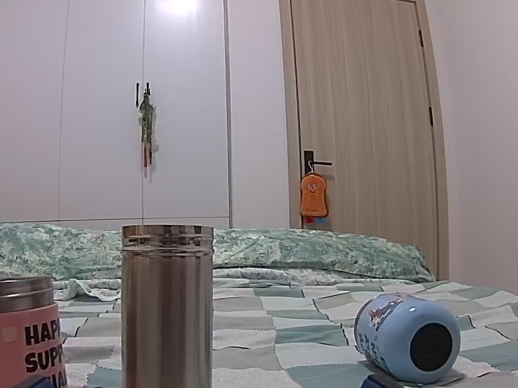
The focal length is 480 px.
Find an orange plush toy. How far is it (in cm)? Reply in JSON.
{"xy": [314, 198], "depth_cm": 235.3}
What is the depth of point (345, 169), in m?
2.41
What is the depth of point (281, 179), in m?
2.38
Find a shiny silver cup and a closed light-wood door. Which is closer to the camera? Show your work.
Shiny silver cup: at (167, 337), depth ≈ 29.5 cm
Closed light-wood door: at (363, 108), depth ≈ 240.4 cm
Depths: 29.5 < 240.4
Closer to the camera: shiny silver cup
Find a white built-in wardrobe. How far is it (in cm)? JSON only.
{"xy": [83, 77], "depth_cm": 230.5}
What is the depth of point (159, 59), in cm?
232.8
